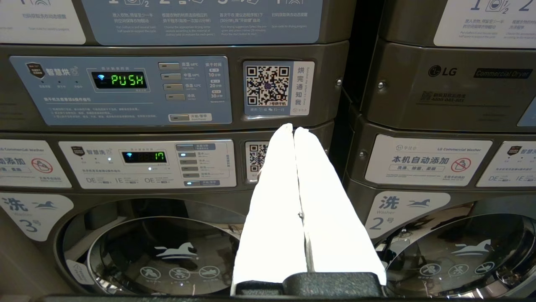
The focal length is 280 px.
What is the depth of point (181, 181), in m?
0.489
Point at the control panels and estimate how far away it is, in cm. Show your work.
Position in the image: (121, 90)
Opposite edges: (27, 91), (229, 91)
Size in pixels = 229 - 27 = 202 px
Physical size ≈ 28.4 cm
Distance from the camera = focal length * physical size / size in pixels = 280 * 28.4 / 202 = 39.4 cm
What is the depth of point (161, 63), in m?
0.361
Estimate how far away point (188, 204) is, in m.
0.546
